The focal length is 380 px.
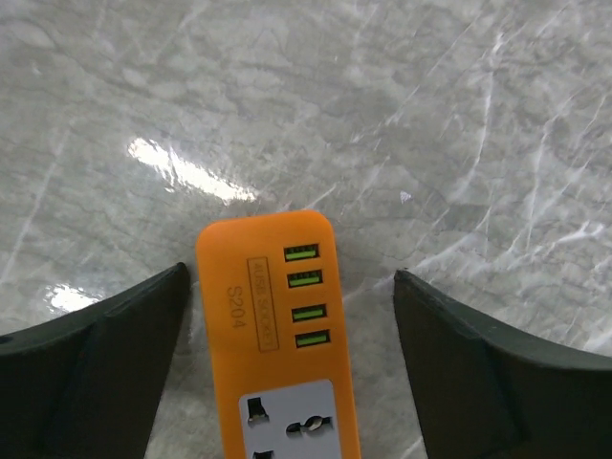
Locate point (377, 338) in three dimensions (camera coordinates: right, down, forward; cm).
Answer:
(3.3, 4.8, 17.0)

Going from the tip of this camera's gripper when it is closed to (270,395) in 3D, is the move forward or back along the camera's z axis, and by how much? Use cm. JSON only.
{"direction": "back", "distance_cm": 1.8}

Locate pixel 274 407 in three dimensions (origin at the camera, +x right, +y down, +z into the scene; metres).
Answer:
(-0.010, 0.062, 0.131)

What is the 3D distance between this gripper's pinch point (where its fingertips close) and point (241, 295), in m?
0.03

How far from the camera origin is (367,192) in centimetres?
16.8

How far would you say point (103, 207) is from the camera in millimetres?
150

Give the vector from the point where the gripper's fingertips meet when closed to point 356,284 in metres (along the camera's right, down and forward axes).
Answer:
(0.029, 0.006, 0.018)

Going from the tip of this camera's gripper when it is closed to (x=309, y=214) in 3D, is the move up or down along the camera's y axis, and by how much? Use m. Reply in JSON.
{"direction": "up", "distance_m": 0.024}

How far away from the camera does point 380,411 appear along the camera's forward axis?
6.72 inches

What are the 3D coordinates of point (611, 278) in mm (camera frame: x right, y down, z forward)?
(158, 24, 190)

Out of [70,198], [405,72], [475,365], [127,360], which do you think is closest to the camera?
[475,365]

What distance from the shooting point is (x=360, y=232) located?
0.17m

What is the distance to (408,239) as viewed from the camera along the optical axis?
17.1cm

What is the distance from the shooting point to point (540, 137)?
0.597 ft

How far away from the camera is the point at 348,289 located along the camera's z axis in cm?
16.7

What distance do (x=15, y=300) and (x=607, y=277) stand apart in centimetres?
27.2

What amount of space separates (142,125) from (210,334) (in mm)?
88

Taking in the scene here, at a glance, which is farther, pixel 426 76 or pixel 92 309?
pixel 426 76

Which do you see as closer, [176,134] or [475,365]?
[475,365]

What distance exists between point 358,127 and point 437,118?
0.127 ft

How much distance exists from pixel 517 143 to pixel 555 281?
7.1 cm

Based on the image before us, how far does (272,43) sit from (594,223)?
181mm

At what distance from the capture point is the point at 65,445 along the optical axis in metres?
0.08

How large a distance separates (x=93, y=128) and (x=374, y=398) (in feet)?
0.55

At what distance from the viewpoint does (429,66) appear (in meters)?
0.17

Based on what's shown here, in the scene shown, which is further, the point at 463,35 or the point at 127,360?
the point at 463,35

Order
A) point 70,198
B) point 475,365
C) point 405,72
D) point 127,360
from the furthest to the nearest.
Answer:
point 405,72 > point 70,198 > point 127,360 > point 475,365
